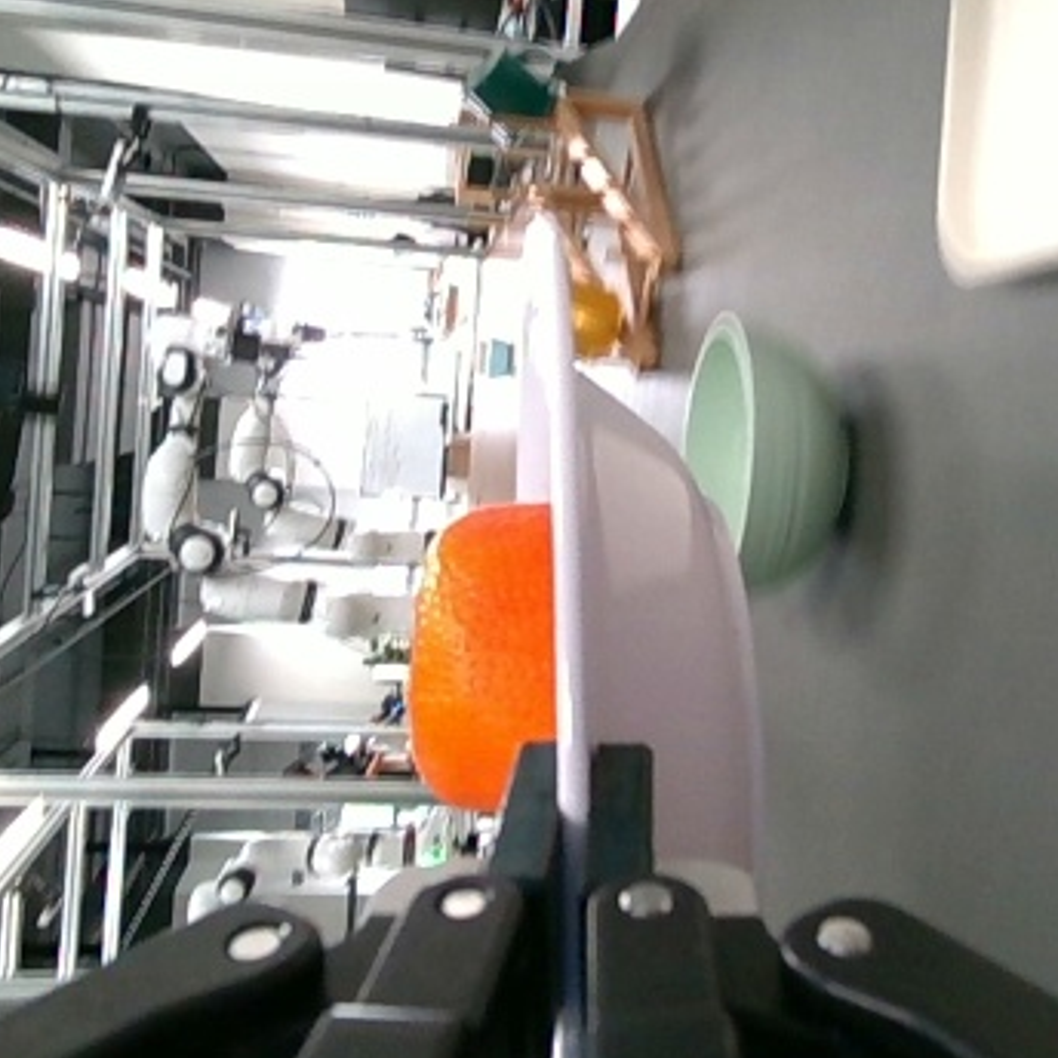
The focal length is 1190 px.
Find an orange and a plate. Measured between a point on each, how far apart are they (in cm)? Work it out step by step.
Orange: pixel (481, 656), depth ~ 21.0 cm
Plate: pixel (678, 561), depth ~ 18.9 cm
Gap across the image ~ 3.9 cm
Depth gap = 21.0 - 18.9 = 2.1 cm
Distance = sqrt(gap across the image**2 + depth gap**2) = sqrt(3.9**2 + 2.1**2) = 4.4 cm
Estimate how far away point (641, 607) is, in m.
0.180
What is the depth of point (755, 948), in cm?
11.8
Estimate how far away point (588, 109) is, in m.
1.203
